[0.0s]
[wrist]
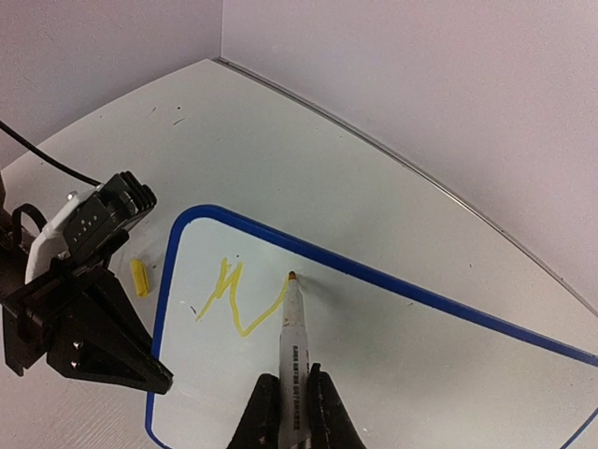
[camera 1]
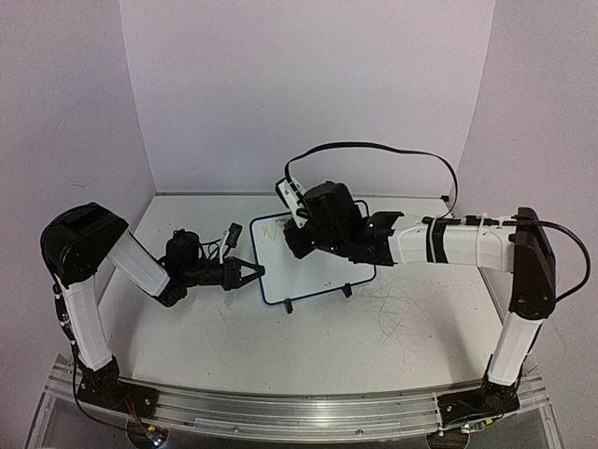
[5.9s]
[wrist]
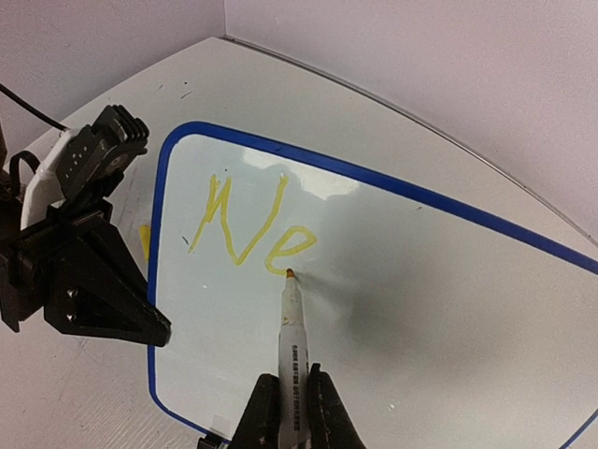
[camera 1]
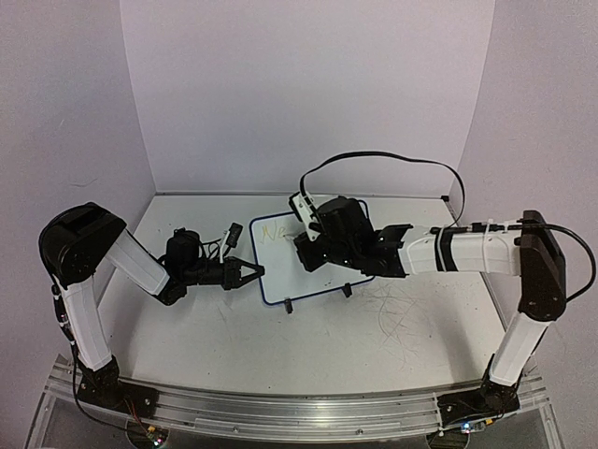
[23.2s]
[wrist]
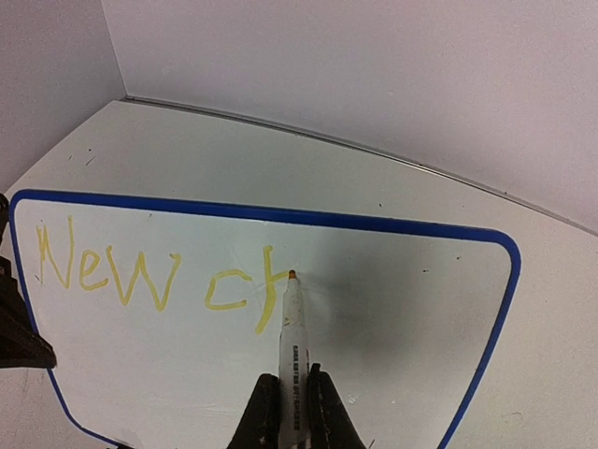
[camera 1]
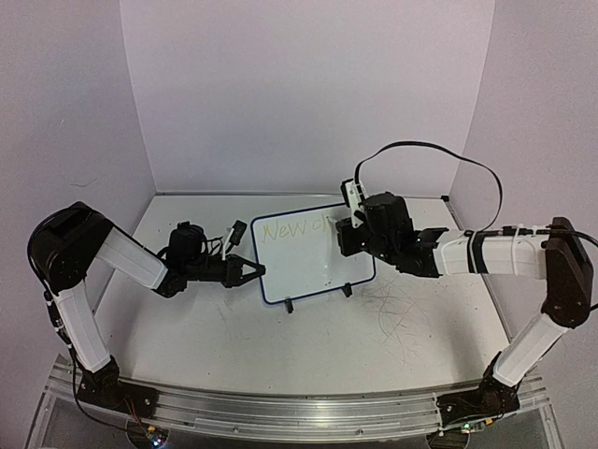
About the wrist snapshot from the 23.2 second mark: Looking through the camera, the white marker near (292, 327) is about 11.0 cm away.
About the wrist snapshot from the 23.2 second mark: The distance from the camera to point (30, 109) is 46.4 cm.
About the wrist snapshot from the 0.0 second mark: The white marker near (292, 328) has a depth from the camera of 10.3 cm.
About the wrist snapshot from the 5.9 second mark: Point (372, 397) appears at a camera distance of 15.3 cm.
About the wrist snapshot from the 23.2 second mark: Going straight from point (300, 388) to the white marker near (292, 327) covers 2.8 cm.
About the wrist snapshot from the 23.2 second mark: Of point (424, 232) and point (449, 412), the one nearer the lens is point (424, 232).
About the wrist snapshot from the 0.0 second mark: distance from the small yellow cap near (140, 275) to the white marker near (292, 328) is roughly 26.6 cm
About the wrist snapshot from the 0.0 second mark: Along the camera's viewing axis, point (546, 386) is 13.0 cm out.
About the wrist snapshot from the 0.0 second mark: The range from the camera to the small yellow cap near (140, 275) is 31.4 cm.
